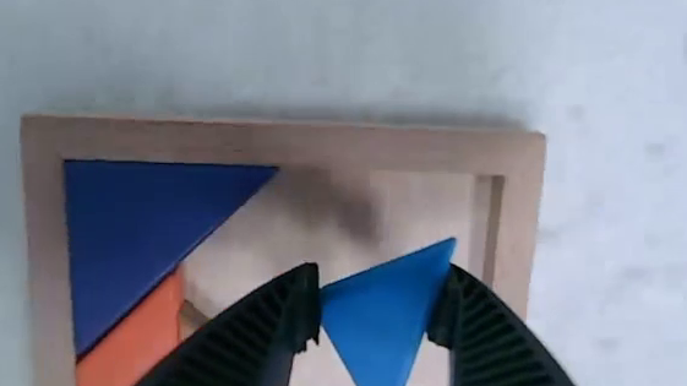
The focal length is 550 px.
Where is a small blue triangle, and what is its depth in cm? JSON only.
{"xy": [376, 311], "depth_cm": 11.7}
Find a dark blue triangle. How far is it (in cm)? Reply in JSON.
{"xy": [138, 216], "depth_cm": 13.6}
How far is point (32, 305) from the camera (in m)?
0.14
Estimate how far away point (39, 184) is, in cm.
13.3
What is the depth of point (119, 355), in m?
0.14
